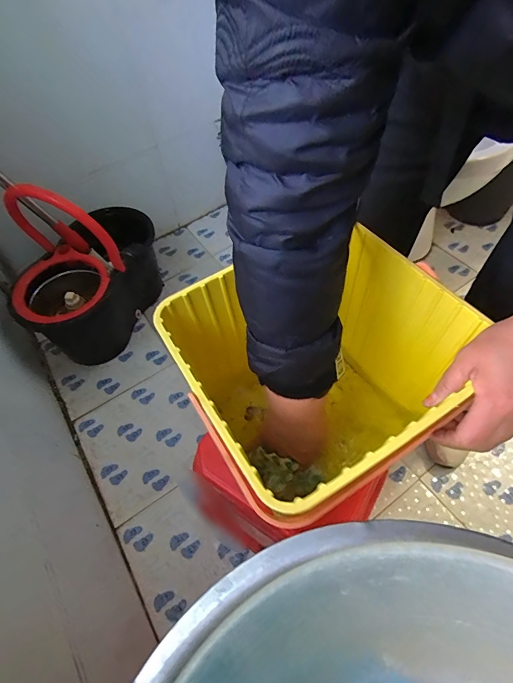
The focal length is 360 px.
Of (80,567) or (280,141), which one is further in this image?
(80,567)

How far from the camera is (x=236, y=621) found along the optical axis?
0.607ft

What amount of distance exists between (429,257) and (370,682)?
3.972 ft

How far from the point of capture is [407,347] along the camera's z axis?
441 mm

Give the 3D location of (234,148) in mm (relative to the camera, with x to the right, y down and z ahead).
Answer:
(-14, -118, 219)

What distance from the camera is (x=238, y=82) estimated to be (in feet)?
0.644

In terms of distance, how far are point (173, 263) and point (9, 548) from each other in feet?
2.989

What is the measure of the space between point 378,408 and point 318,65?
455 mm

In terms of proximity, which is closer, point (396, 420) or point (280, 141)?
point (280, 141)

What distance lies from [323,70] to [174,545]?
0.843 metres

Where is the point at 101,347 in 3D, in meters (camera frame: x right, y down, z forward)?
(-0.455, 0.018, 1.051)

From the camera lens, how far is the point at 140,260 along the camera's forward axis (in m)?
1.041

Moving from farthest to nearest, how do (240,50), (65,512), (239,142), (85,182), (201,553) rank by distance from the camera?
(85,182), (65,512), (201,553), (239,142), (240,50)

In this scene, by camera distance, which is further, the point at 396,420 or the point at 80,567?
the point at 80,567

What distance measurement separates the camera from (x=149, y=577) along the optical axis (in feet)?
2.391

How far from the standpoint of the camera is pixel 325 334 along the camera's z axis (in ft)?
1.047

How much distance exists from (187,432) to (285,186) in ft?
2.555

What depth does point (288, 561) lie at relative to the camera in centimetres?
21.2

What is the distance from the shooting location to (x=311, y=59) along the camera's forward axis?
0.562ft

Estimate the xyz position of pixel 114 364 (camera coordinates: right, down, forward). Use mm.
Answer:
(-414, 69, 1045)

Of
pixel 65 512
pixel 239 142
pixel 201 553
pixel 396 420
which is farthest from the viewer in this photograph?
pixel 65 512

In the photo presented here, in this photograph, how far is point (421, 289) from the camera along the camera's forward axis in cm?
37.5

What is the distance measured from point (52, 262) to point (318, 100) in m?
0.960
